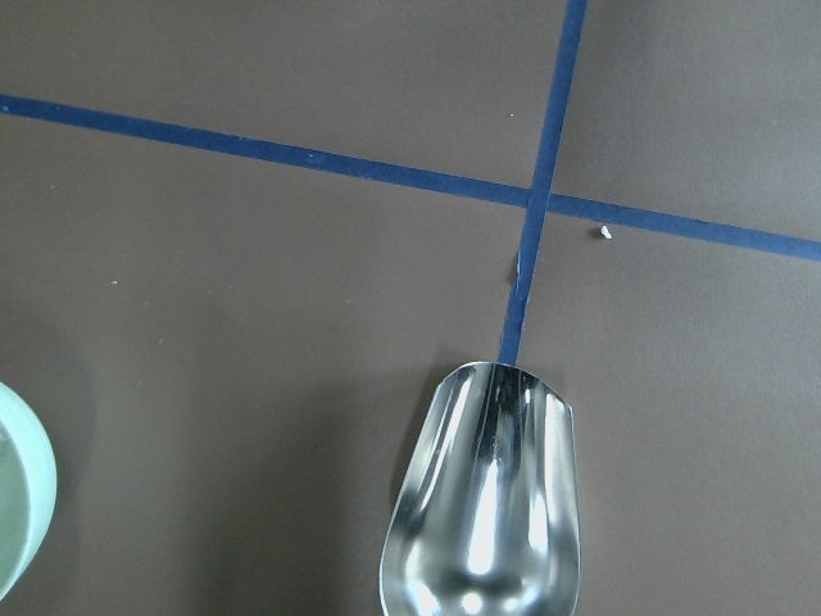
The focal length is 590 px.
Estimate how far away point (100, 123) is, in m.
0.32
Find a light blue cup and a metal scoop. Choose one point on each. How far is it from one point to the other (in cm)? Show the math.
Light blue cup: at (27, 456), depth: about 27.9 cm
Metal scoop: at (482, 535), depth: about 30.0 cm
Difference across the image: about 22.2 cm
Depth difference = 30.0 - 27.9 = 2.1 cm
Total distance = sqrt(difference across the image^2 + depth difference^2) = sqrt(22.2^2 + 2.1^2) = 22.3 cm
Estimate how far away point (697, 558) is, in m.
0.32
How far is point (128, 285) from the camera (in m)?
0.32
